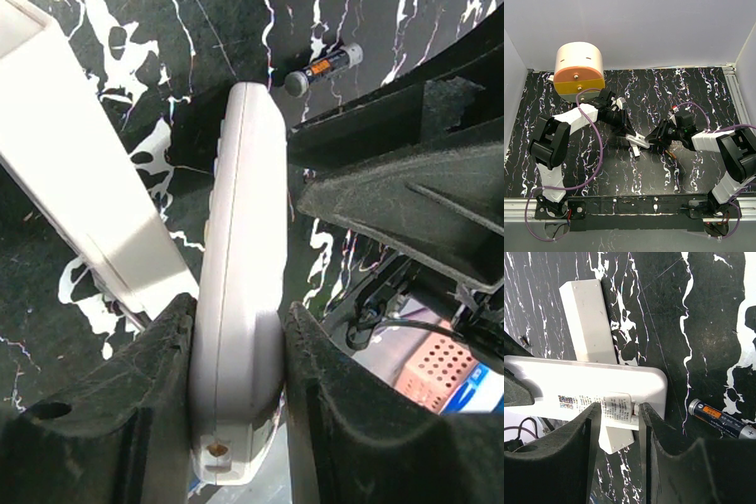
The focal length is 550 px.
Give an estimate of the distance between the remote control located at (246, 184) and the spot at pixel (154, 300). I need it in centimeters. Reply in plain English.
Measured in 3D, the distance from the remote control located at (246, 184) to the spot at pixel (154, 300) is 5.8 cm.
please estimate depth for the spot at pixel (337, 136)
I need it in centimeters. Reply in plain English.
The spot at pixel (337, 136) appears at a camera distance of 20.4 cm.
Is the spot at pixel (154, 300) further back in the scene than the spot at pixel (169, 402)?
Yes
